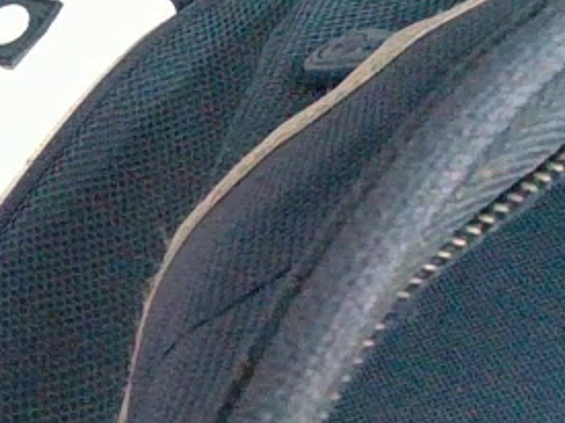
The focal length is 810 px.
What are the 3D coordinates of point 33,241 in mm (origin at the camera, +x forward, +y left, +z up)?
(167, 53, -6)

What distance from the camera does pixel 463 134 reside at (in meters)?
0.065

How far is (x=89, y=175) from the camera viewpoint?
0.573 ft

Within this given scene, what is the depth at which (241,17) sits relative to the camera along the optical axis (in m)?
0.189

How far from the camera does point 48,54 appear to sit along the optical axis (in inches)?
8.24

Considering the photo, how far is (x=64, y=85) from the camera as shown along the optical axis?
20.2 centimetres

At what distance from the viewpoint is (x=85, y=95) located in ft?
0.617

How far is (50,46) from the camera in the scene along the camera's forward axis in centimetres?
21.1

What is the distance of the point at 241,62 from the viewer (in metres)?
0.185

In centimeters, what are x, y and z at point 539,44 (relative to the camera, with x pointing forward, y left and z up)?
(6.9, -2.0, 1.3)

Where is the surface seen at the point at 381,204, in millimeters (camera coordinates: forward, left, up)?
(62, -7, 0)

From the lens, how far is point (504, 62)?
6.8 centimetres
